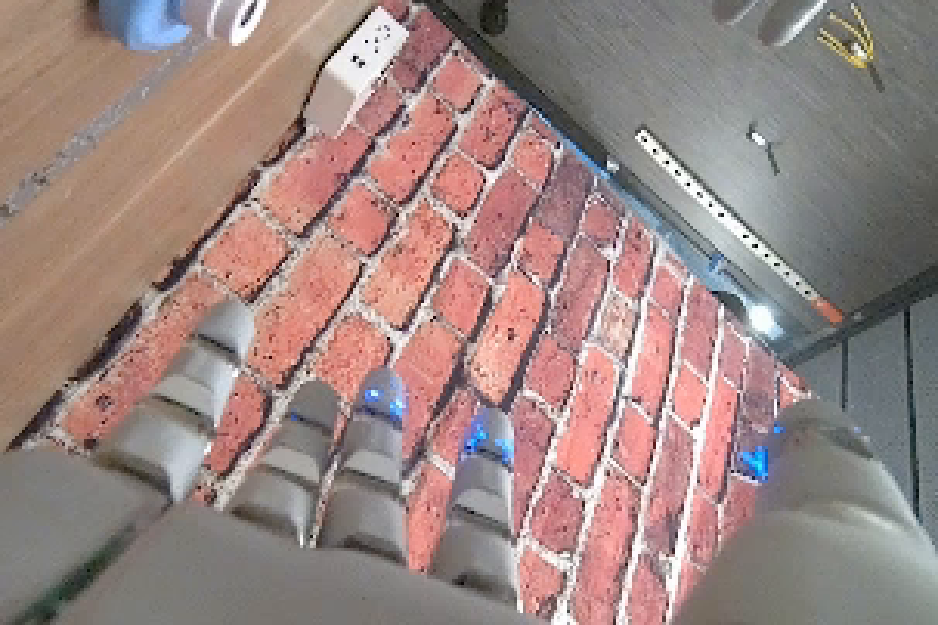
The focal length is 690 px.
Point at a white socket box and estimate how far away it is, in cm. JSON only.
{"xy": [357, 47], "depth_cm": 73.6}
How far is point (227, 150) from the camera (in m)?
0.576
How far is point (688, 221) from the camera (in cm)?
211.9
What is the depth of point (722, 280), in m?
2.207
